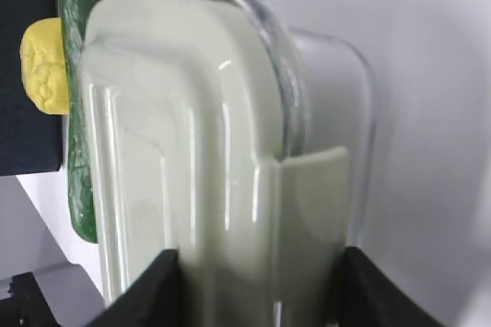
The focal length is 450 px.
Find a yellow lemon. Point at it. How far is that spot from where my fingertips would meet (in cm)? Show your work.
Where the fingertips would meet: at (258, 278), depth: about 12.1 cm
Yellow lemon: at (44, 78), depth: about 28.5 cm
Forward = object depth - fingertip depth = 28.5 - 12.1 = 16.4 cm
Right of the fingertips: about -13.5 cm
Down from the fingertips: about -9.1 cm
Straight-line distance = sqrt(forward^2 + right^2 + down^2) = sqrt(16.4^2 + (-13.5)^2 + (-9.1)^2) = 23.1 cm
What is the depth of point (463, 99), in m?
0.116
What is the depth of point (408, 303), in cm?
8.9
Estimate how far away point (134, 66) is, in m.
0.112
